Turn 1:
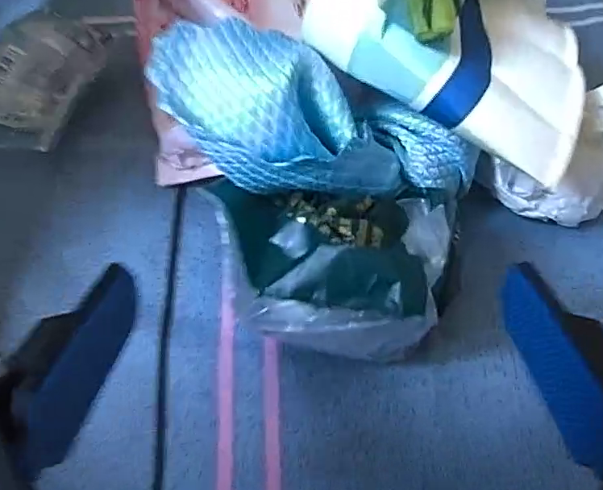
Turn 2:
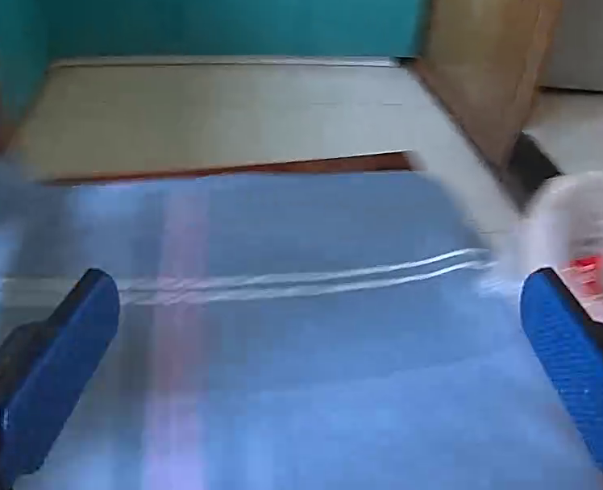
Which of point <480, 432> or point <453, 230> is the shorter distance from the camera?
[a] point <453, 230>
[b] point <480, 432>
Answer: b
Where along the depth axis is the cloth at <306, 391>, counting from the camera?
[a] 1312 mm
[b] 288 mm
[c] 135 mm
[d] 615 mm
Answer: b
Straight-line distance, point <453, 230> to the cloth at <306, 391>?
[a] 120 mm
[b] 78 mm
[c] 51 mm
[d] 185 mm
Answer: d
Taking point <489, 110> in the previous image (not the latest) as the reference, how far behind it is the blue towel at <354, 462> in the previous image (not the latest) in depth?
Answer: 21 mm
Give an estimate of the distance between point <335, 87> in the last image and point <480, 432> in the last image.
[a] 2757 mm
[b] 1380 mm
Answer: b
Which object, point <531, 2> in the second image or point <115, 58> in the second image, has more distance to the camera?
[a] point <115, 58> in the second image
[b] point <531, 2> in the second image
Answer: a
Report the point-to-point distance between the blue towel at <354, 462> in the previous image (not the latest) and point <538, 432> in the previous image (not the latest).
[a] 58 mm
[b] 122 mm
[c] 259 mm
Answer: a
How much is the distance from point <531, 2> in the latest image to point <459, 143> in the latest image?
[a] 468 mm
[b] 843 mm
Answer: a
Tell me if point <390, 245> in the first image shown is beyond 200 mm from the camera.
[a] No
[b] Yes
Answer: a
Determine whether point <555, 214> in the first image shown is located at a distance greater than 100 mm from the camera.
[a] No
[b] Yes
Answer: b
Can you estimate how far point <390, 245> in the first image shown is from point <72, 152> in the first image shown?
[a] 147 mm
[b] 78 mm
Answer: a
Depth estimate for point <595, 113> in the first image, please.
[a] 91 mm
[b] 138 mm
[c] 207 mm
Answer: b
